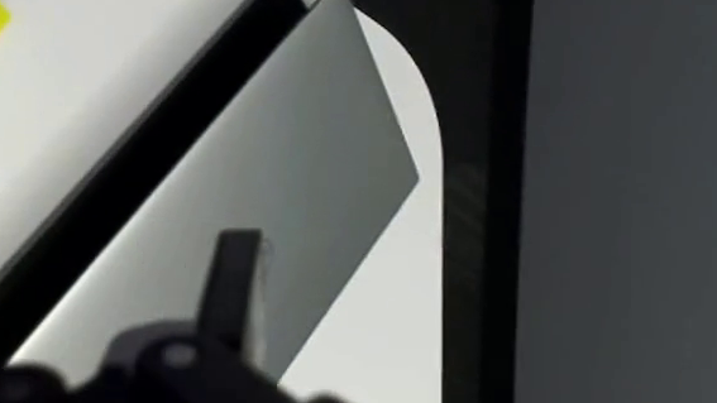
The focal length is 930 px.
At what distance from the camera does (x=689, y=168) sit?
5.189 feet

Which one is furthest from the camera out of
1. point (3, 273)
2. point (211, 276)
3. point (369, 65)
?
point (369, 65)

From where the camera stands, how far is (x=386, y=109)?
76.5 cm

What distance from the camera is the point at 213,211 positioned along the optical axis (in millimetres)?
615

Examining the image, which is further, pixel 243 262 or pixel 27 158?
pixel 27 158

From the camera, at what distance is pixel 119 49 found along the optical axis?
23.06 inches

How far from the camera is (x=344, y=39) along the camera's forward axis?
0.700m

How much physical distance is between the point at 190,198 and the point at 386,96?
22.9 cm

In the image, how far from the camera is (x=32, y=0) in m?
0.537

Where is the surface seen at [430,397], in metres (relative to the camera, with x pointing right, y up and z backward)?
(0.068, -0.186, -0.896)

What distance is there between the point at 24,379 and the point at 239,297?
0.034m

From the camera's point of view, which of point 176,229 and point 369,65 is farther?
point 369,65

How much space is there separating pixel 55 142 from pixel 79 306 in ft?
0.337

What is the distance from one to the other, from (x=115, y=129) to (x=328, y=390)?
0.316 m

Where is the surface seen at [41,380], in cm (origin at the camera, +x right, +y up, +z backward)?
(-3.8, -2.1, -11.0)

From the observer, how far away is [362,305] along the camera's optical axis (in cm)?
80.6

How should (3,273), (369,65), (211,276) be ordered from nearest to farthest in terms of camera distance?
(211,276)
(3,273)
(369,65)

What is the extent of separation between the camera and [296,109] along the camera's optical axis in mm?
671

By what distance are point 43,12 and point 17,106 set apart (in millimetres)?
59

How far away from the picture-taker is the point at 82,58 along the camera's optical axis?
0.568m

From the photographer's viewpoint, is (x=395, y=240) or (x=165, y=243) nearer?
(x=165, y=243)

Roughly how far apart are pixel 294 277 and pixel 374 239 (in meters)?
0.106

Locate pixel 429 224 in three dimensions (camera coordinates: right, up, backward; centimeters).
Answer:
(6.4, -2.0, -85.4)
